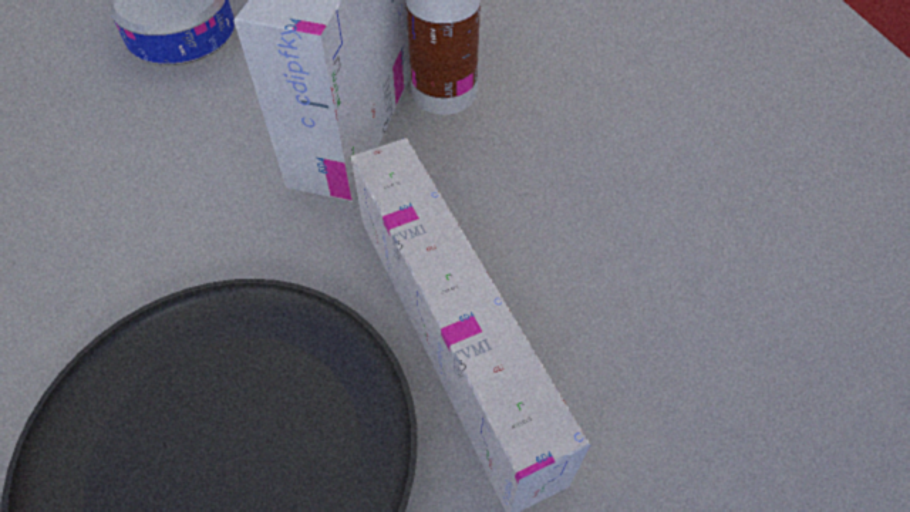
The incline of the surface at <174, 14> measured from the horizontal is 0°.
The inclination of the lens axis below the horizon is 55°.
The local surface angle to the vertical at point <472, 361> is 90°.
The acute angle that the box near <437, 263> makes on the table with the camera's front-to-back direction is 26°.
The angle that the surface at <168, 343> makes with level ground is 17°.
